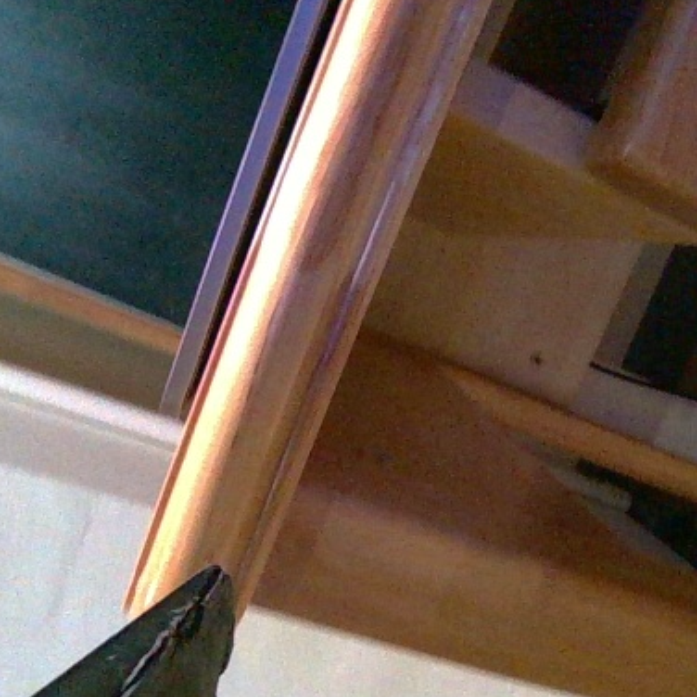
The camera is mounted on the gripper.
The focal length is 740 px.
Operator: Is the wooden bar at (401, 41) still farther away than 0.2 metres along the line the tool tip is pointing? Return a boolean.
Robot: false
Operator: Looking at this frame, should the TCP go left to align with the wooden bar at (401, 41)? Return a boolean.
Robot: true
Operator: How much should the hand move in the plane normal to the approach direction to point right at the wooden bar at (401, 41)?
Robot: left by 0.020 metres, up by 0.065 metres
